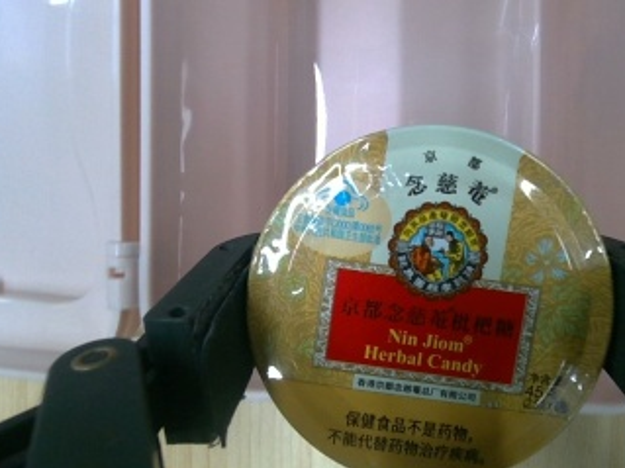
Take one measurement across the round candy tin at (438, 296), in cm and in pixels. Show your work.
Real span ≈ 6.1 cm
Endpoints: (249, 296), (610, 296)
Span in pixels = 610 - 249 = 361 px
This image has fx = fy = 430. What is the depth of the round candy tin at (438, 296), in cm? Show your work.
Depth = focal length * real span / span in pixels = 430 * 6.1 / 361 = 7.3 cm
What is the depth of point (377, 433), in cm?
7.2
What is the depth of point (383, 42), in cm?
24.5
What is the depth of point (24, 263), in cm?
16.2
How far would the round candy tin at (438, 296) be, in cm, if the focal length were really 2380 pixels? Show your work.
Depth = focal length * real span / span in pixels = 2380 * 6.1 / 361 = 40.2 cm
